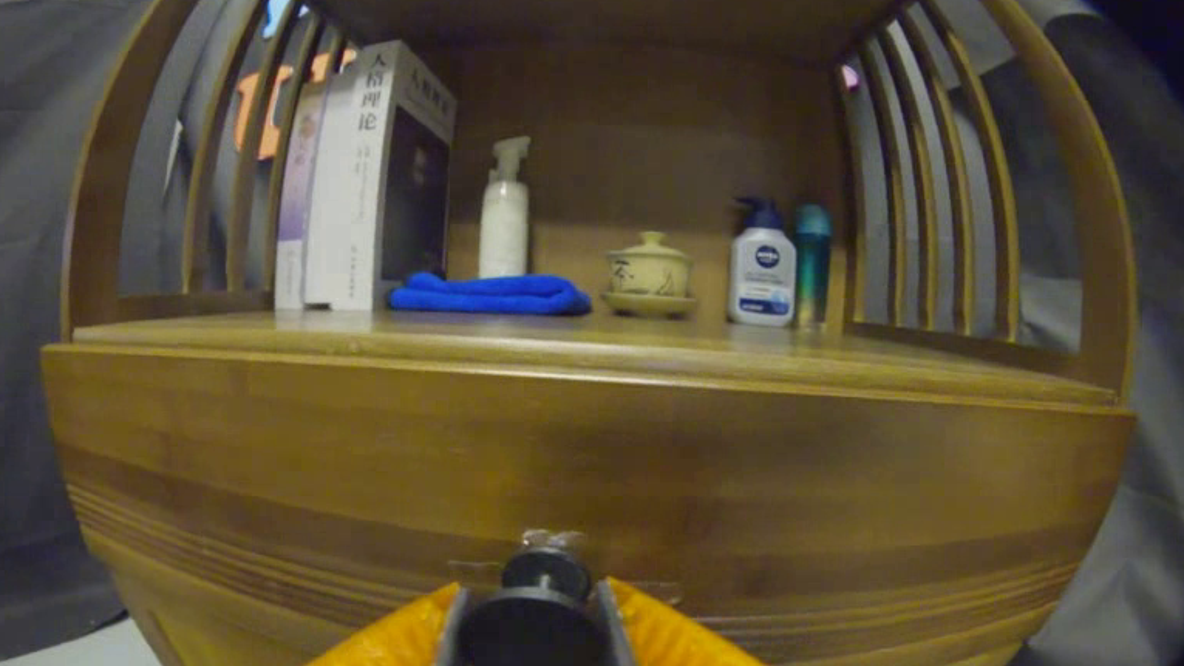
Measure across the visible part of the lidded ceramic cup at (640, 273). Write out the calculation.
Physical size ≈ 6.9 cm
Edge pixels: (609, 271), (690, 277)
Size in the image = √((690 - 609)² + (277 - 271)²) = 81 px
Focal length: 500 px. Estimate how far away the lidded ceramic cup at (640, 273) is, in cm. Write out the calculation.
Distance = focal length × physical size / size in the image = 500 × 6.9 / 81 = 42.6 cm
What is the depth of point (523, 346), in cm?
14.5
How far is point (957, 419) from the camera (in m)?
0.12
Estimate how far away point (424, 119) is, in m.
0.38
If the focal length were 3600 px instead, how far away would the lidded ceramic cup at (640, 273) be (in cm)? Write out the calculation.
Distance = focal length × physical size / size in the image = 3600 × 6.9 / 81 = 306.7 cm
